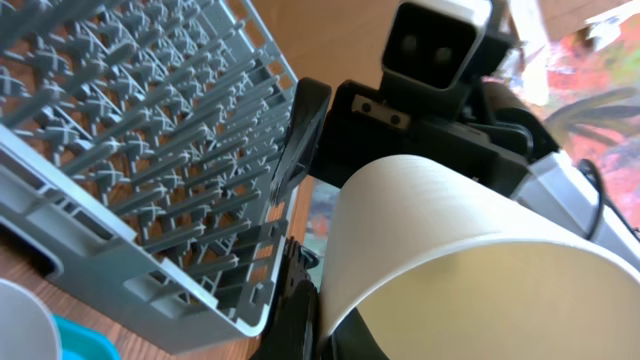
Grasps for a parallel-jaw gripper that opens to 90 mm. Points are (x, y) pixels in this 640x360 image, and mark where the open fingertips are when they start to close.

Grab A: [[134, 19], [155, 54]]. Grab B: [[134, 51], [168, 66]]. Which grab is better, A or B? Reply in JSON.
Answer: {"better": "A", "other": "misses"}

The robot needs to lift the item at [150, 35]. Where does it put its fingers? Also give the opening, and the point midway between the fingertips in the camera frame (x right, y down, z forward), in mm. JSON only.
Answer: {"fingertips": [[141, 23], [155, 49]], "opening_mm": 34, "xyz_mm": [-223, -187, 417]}

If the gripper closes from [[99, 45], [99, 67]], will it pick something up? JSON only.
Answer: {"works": false, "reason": "slips"}

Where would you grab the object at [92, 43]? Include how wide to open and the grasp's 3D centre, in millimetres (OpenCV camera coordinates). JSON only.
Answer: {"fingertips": [[79, 66], [88, 30]], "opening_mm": 51, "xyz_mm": [-251, -141, 341]}

